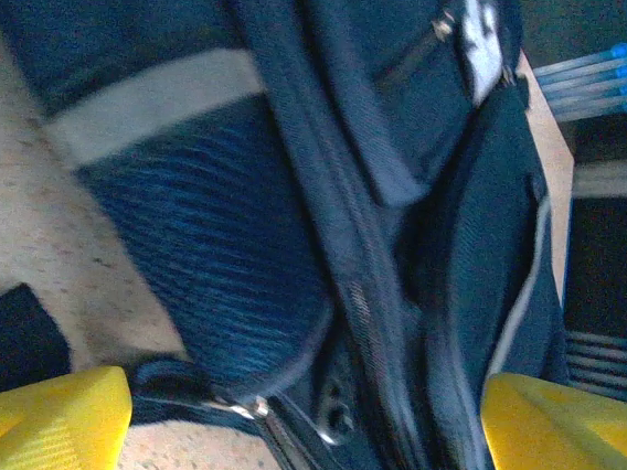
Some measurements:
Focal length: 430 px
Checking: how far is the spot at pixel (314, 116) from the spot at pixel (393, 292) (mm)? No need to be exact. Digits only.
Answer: 65
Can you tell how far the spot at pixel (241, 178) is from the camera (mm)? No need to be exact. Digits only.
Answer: 99
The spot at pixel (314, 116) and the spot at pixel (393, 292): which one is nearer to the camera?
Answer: spot at pixel (314, 116)
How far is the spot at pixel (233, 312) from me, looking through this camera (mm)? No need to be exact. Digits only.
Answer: 100
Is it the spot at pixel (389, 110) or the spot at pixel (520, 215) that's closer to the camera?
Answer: spot at pixel (389, 110)
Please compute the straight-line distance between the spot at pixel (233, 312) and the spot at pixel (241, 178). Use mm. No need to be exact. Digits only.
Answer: 31
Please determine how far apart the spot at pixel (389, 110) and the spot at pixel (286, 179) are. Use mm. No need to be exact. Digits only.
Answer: 46
